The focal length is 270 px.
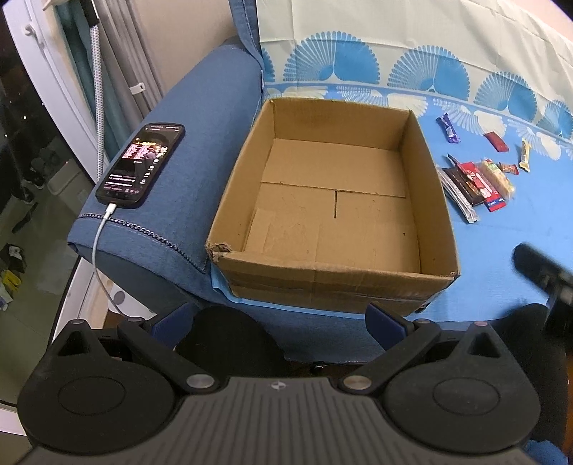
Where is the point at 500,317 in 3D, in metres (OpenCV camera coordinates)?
(0.348, 0.134, 0.311)

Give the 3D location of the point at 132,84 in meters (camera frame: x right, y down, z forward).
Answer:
(-0.478, -0.469, 0.638)

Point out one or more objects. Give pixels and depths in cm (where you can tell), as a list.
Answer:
- white cable [93,252]
- blue sheet [508,243]: 38.1 cm
- cardboard box [332,200]: 43.0 cm
- denim armrest [199,153]: 36.2 cm
- phone [141,164]: 30.5 cm

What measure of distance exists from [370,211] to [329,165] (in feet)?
0.41

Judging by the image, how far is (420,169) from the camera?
0.37m

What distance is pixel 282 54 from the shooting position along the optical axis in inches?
23.63

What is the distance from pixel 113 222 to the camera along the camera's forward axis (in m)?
0.26

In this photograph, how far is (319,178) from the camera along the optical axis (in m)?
0.46

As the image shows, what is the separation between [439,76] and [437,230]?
57.8 centimetres

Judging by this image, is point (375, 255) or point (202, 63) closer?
point (375, 255)

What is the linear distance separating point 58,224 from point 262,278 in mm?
1086

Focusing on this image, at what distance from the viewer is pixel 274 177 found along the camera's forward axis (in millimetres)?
464

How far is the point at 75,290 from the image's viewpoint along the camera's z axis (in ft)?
2.56

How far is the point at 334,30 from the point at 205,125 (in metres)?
0.46

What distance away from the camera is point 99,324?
2.542 feet

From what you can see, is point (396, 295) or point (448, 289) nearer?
point (396, 295)

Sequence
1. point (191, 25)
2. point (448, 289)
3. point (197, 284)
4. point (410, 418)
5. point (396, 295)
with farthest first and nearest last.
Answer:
point (191, 25) > point (448, 289) > point (197, 284) > point (396, 295) > point (410, 418)

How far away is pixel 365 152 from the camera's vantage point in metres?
0.49
